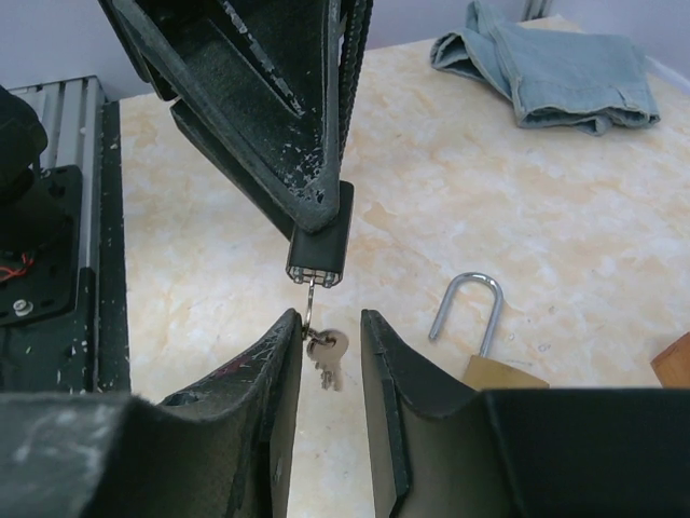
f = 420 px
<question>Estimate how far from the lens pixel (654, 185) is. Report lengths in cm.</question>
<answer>Approximately 44 cm</answer>
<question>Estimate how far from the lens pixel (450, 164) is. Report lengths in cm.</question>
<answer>Approximately 47 cm</answer>
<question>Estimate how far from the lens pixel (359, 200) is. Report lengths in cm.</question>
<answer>Approximately 43 cm</answer>
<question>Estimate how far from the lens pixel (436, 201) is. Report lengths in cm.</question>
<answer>Approximately 43 cm</answer>
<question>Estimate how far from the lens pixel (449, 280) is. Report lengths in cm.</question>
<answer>Approximately 37 cm</answer>
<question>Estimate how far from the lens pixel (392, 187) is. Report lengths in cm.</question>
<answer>Approximately 44 cm</answer>
